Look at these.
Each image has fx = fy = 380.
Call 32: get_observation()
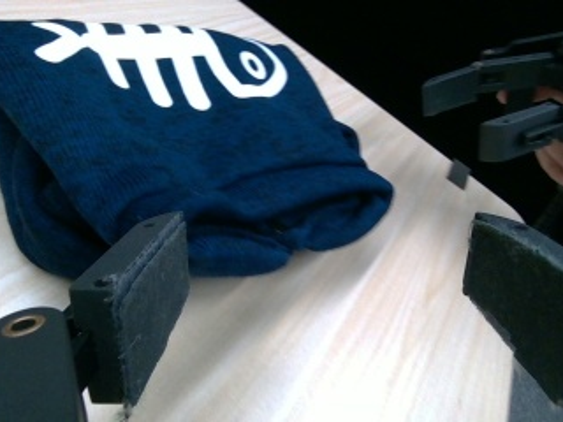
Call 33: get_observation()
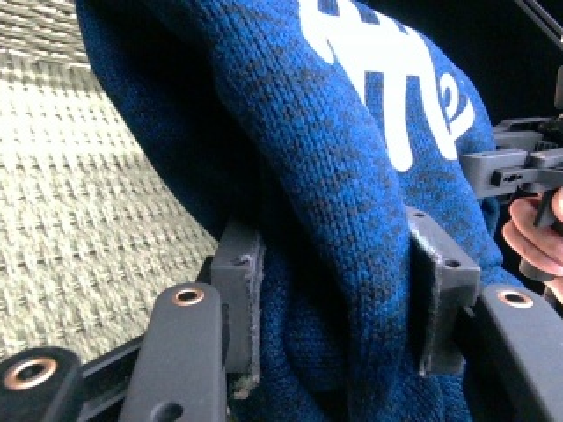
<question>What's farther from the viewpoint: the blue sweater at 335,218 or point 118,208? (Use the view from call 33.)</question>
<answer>Point 118,208</answer>
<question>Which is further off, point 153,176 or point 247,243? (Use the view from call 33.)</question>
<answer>Point 153,176</answer>
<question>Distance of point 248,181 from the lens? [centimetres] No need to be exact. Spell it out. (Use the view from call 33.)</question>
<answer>Ten centimetres</answer>
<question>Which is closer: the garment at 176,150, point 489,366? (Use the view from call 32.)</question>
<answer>The garment at 176,150</answer>
